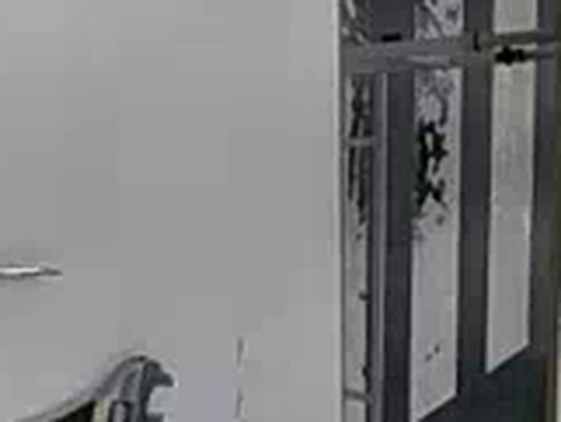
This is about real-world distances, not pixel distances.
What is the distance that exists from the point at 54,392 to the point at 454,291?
103.85 inches

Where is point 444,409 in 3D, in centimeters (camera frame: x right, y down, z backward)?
(56.7, 71.6, -287.7)

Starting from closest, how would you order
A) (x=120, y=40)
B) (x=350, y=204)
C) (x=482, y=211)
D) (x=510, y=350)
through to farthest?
(x=120, y=40) → (x=350, y=204) → (x=482, y=211) → (x=510, y=350)

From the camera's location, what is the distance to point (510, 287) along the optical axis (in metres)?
3.423

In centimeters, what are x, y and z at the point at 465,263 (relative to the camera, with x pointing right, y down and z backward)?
(65.9, 19.4, -297.7)

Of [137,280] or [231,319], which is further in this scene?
[231,319]

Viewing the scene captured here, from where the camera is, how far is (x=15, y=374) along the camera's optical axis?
1.153 ft

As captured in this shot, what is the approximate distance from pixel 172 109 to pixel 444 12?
241.1 cm

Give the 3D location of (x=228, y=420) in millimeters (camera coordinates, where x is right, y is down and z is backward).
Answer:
(-36, 138, -502)

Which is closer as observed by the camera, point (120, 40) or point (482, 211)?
point (120, 40)

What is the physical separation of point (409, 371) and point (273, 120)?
86.61 inches

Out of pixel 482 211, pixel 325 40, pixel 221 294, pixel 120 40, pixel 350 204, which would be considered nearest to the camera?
pixel 120 40

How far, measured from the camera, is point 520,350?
3590 millimetres

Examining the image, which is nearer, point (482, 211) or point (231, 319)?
point (231, 319)

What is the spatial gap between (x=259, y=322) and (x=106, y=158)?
0.603ft

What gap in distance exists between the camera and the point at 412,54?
4.863ft

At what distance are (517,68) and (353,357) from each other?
5.484 feet

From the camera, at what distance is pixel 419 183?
2602mm

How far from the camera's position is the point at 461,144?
289.7 centimetres

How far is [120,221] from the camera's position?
0.408 meters

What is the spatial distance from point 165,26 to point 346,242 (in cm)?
180.1

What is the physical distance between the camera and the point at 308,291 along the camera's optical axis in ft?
1.903

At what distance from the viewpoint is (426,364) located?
107.53 inches
